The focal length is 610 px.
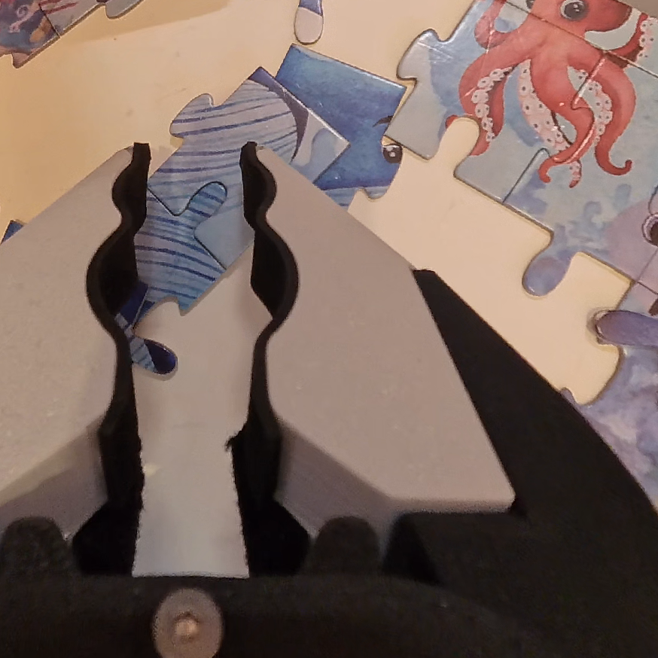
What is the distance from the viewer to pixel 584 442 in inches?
3.19

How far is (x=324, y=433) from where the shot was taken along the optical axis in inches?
2.95

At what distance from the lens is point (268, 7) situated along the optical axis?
16.0cm

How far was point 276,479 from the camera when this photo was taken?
80mm

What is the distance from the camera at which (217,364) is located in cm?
16.5

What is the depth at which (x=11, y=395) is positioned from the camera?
0.069 m

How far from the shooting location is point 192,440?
0.166 m

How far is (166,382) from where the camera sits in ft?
0.541

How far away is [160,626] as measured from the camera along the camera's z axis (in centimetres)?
5.4
